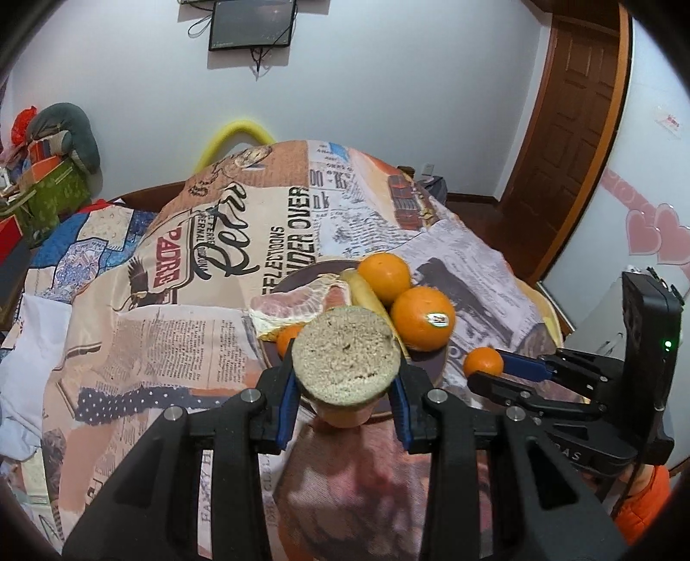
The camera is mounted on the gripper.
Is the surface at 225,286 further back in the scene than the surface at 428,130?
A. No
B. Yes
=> A
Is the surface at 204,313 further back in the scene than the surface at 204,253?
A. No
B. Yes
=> A
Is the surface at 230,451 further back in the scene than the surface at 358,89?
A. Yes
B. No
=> B
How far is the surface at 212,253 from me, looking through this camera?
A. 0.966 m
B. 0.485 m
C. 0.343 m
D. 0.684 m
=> C
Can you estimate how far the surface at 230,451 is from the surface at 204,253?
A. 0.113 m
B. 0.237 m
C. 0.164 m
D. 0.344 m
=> D
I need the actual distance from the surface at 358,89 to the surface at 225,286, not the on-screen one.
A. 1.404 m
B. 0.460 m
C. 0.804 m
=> A
